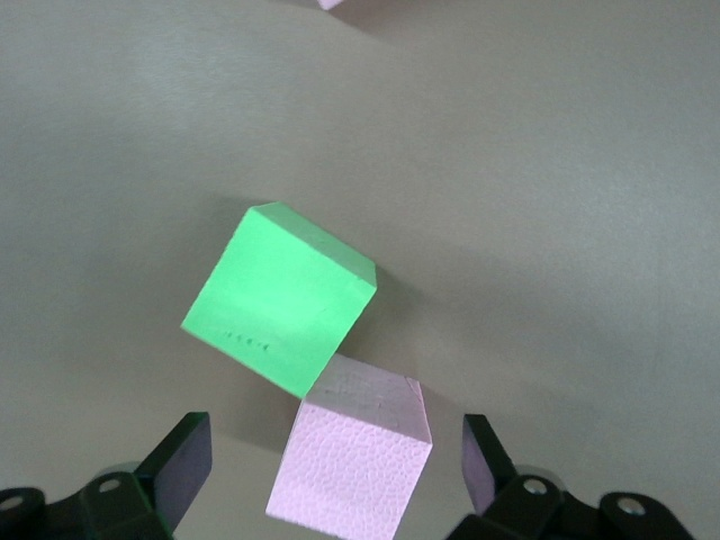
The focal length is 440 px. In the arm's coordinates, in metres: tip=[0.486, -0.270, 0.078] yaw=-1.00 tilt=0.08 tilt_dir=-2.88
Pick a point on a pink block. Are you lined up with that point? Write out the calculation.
Pink block: at (358, 447)
Spot straight below the gripper: (342, 401)
Offset right in the image ≈ 0.007 m
Offset up in the image ≈ -0.017 m
Image right, in the arm's axes = (cos(yaw), sin(yaw)) = (cos(-1.00), sin(-1.00)) = (0.540, -0.841)
Image up, in the arm's axes = (-sin(yaw), cos(yaw)) = (0.841, 0.540)
Move = offset right × image right + offset up × image up = 0.007 × (0.540, -0.841) + (-0.017) × (0.841, 0.540) = (-0.011, -0.015) m
Goal = tip + move = (0.486, -0.270) + (-0.011, -0.015) = (0.475, -0.285) m
Distance to move = √((-0.011)² + (-0.015)²) = 0.019 m
Lined up (within 0.02 m)? 0.019 < 0.02, so yes
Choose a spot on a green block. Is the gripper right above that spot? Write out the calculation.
Green block: at (286, 291)
Spot straight below the gripper: (342, 401)
Offset right in the image ≈ -0.021 m
Offset up in the image ≈ 0.053 m
Image right, in the arm's axes = (cos(yaw), sin(yaw)) = (cos(-1.00), sin(-1.00)) = (0.540, -0.841)
Image up, in the arm's axes = (-sin(yaw), cos(yaw)) = (0.841, 0.540)
Move = offset right × image right + offset up × image up = -0.021 × (0.540, -0.841) + 0.053 × (0.841, 0.540) = (0.033, 0.046) m
Goal = tip + move = (0.486, -0.270) + (0.033, 0.046) = (0.519, -0.224) m
Distance to move = √(0.033² + 0.046²) = 0.057 m
Lined up (within 0.02 m)? 0.057 ≥ 0.02, so no
